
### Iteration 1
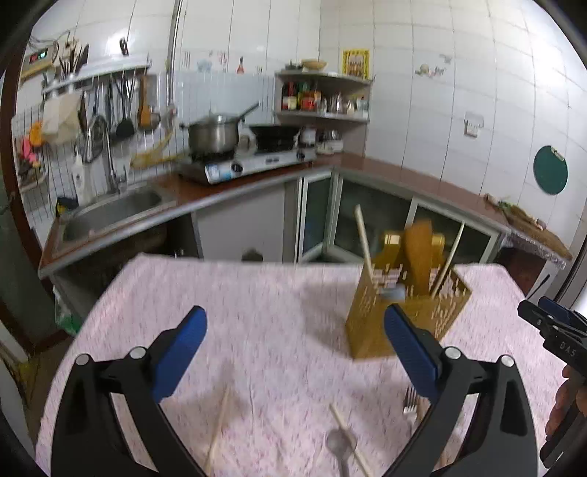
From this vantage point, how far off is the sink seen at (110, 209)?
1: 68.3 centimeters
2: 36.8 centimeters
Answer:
1
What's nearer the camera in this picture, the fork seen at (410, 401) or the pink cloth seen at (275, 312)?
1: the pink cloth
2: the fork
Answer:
2
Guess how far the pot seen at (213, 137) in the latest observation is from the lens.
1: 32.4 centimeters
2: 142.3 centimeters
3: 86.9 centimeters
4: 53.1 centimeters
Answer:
3
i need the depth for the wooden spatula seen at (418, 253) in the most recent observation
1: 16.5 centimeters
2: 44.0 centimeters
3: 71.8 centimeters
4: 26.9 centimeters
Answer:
4

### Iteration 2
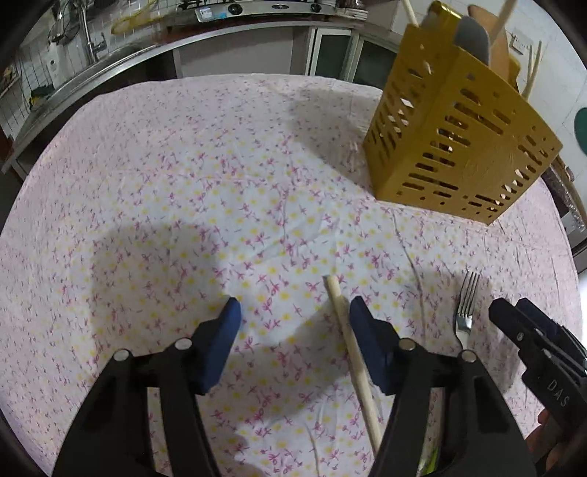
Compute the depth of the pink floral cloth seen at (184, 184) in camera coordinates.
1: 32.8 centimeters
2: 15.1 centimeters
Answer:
2
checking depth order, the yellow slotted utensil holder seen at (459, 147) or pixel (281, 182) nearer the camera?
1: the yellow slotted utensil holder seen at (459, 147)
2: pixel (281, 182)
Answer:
1
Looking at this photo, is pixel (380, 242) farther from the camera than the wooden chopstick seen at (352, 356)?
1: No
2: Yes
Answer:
2

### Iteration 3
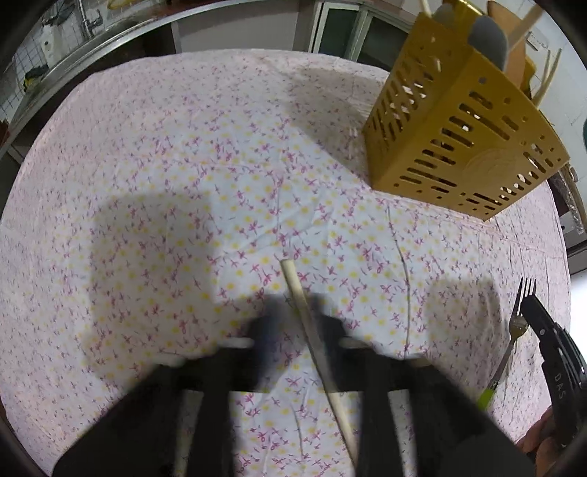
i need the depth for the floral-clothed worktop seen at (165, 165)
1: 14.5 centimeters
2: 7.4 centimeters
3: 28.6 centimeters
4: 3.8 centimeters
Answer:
1
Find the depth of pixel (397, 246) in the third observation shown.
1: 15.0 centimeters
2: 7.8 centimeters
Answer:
1
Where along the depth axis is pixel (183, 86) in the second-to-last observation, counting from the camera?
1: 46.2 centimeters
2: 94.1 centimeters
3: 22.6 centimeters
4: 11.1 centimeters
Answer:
3
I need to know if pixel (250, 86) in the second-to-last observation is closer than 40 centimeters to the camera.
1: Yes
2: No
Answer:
1
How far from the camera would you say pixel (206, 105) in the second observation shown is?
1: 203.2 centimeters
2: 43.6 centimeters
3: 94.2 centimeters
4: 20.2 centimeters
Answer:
4
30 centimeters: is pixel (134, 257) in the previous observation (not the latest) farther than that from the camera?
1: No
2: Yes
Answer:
1
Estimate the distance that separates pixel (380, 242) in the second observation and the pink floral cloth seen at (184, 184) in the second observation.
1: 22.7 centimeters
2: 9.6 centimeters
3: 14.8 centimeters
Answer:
3
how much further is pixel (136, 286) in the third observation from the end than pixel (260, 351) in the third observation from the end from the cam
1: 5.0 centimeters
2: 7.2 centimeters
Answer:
2
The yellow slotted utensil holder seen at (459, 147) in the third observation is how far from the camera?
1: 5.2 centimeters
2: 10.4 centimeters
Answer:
2
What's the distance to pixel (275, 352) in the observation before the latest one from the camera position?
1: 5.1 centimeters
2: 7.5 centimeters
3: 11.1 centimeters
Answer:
3
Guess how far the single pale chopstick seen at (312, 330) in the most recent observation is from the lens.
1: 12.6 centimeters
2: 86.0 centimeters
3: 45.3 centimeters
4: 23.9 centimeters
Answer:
1
